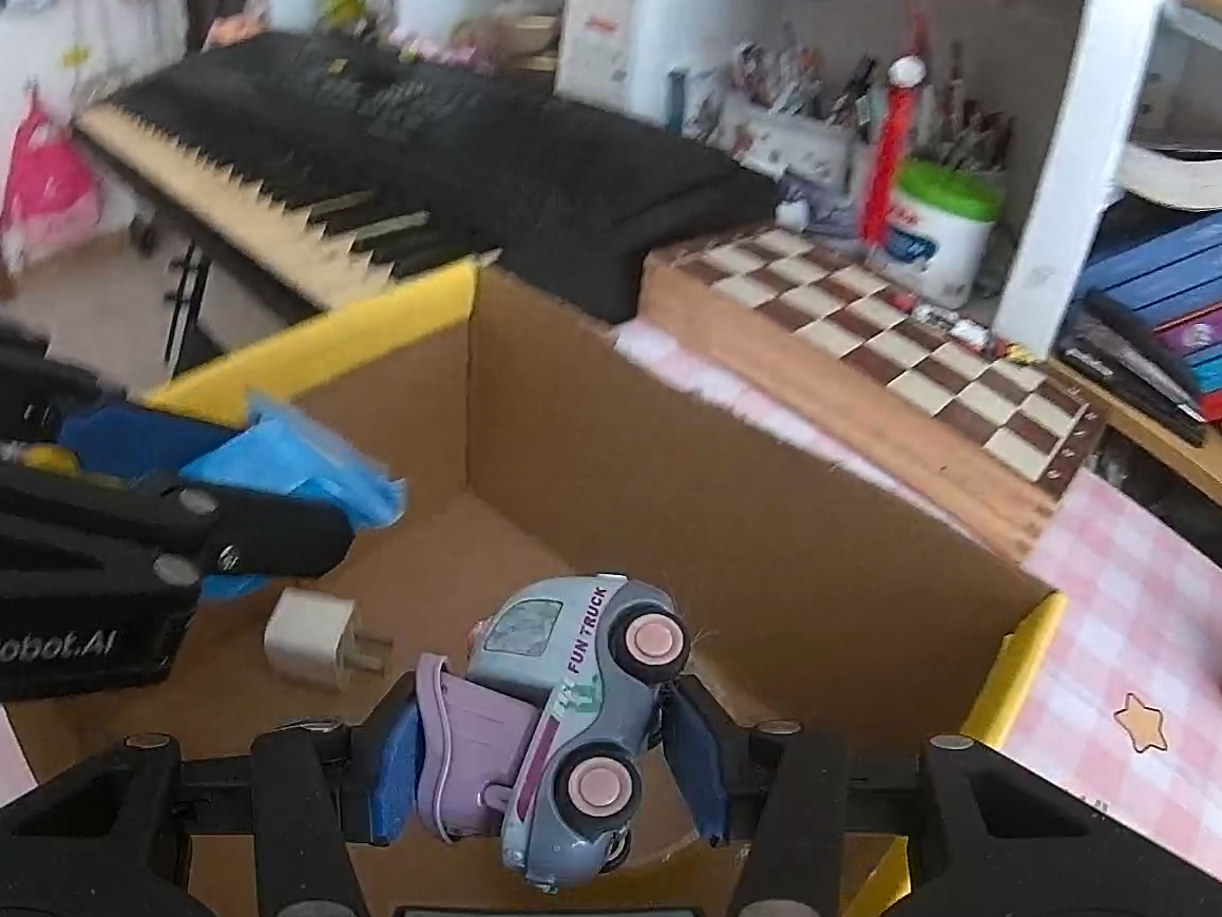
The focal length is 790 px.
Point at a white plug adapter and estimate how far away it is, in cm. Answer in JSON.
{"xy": [310, 631], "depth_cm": 26.9}
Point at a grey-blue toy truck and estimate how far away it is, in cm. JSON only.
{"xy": [571, 712], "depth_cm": 12.2}
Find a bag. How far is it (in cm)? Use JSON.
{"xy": [302, 463], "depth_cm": 16.6}
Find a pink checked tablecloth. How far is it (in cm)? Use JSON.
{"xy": [1135, 606], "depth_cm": 33.9}
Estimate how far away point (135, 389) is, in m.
1.648
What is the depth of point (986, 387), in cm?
39.5
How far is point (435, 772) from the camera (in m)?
0.115
